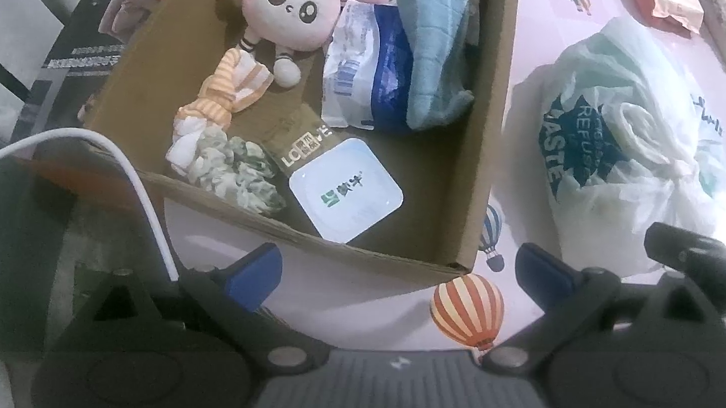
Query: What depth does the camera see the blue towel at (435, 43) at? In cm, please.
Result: 28.8 centimetres.
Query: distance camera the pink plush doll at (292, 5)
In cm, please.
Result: 30.8 centimetres.
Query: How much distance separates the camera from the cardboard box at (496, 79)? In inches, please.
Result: 9.0 inches.
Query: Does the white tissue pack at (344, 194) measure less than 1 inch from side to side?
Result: No.
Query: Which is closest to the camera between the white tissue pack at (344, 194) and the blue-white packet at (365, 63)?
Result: The white tissue pack.
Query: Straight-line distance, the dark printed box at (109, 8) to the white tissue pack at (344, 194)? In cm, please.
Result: 60.6 centimetres.
